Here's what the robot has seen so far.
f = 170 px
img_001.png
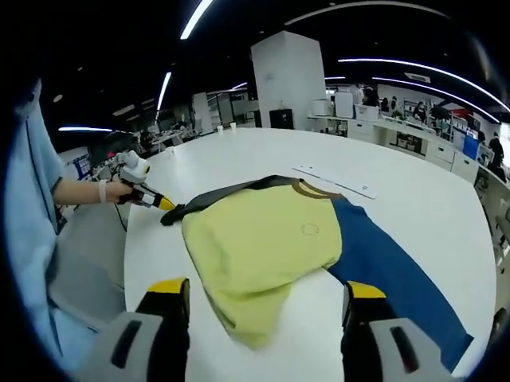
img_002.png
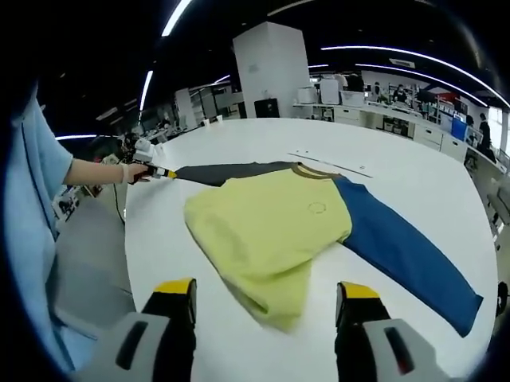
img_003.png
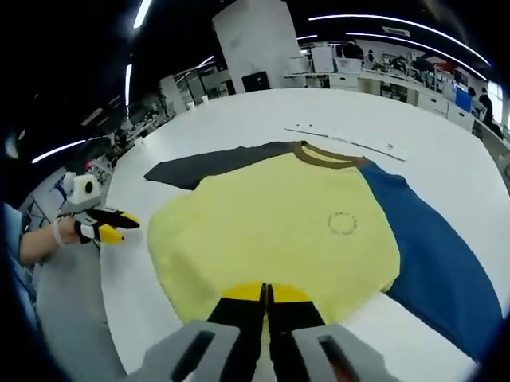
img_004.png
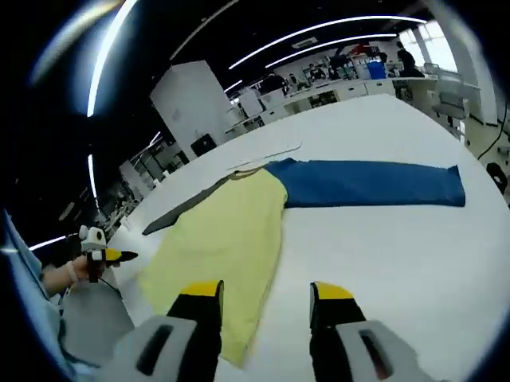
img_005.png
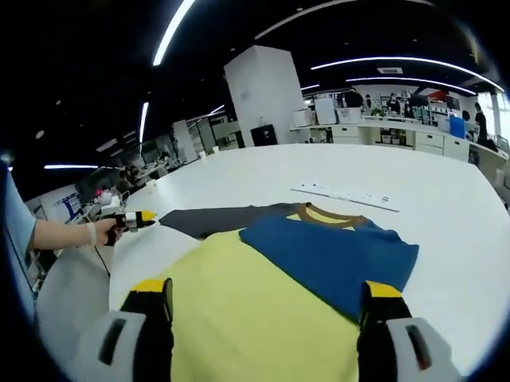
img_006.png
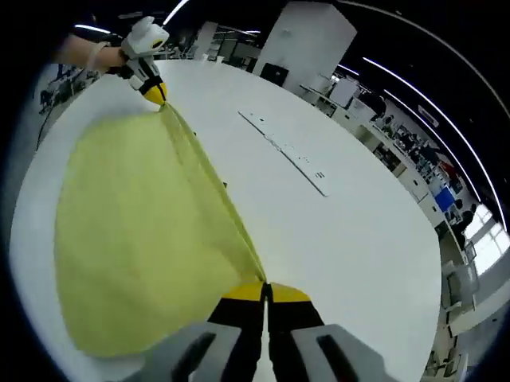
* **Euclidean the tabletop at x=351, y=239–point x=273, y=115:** 38.2 cm
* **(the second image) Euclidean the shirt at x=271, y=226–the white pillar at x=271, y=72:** 296.0 cm
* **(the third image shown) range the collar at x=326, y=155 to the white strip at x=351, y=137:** 10.3 cm
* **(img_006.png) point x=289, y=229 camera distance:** 19.0 cm
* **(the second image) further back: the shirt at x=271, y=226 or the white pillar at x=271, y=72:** the white pillar
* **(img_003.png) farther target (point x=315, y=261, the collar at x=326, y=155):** the collar at x=326, y=155
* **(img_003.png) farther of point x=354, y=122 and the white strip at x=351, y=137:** point x=354, y=122
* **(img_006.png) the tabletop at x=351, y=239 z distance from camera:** 21.5 cm
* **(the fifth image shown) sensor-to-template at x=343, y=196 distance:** 36.0 cm
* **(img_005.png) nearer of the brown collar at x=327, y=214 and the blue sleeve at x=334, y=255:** the blue sleeve
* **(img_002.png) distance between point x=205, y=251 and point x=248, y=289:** 11.0 cm
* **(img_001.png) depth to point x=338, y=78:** 412.1 cm
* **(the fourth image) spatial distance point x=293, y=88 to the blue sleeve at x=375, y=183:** 565.2 cm
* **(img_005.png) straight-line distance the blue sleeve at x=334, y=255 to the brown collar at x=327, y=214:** 11.1 cm
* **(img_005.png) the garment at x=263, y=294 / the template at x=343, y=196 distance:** 28.1 cm
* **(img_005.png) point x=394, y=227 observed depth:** 22.8 cm
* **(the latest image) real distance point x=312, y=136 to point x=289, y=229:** 33.5 cm
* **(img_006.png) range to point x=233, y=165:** 22.9 cm
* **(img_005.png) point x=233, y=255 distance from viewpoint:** 27.7 cm
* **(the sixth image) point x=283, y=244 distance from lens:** 17.4 cm
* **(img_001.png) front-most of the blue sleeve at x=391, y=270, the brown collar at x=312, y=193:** the blue sleeve
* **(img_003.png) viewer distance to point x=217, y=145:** 41.9 cm
